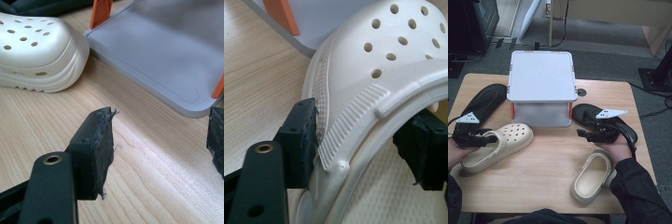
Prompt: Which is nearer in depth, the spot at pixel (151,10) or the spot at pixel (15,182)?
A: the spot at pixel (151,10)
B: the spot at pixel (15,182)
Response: B

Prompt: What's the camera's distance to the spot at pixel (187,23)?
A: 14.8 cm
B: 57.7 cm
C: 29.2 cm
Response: C

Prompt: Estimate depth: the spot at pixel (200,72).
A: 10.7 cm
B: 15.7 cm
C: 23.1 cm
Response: C

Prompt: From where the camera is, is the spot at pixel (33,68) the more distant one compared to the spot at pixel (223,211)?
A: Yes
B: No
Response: A

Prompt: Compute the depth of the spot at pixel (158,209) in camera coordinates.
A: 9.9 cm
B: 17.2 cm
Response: B

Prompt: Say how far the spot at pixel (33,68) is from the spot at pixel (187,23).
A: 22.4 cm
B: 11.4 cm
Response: A

